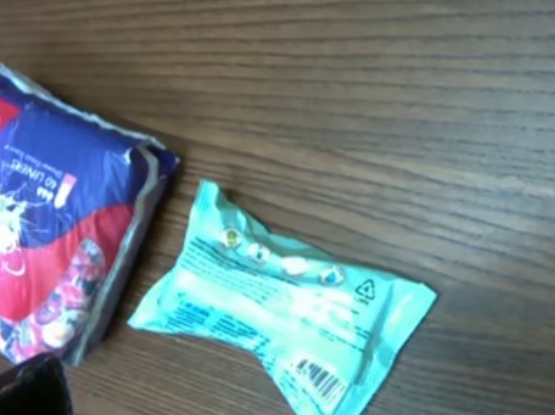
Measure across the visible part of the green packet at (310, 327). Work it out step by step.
Actual size ≈ 11.7 cm
Opposite edges: (184, 247), (386, 375)
Size in the image = √((386 - 184)² + (375 - 247)²) = 239 px
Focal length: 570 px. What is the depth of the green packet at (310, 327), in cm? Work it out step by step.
Distance from the camera = focal length × actual size / size in the image = 570 × 11.7 / 239 = 27.9 cm
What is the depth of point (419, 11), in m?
0.289
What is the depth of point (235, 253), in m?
0.282
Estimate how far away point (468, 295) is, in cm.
26.7
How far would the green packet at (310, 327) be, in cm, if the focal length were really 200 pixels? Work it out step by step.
Distance from the camera = focal length × actual size / size in the image = 200 × 11.7 / 239 = 9.8 cm
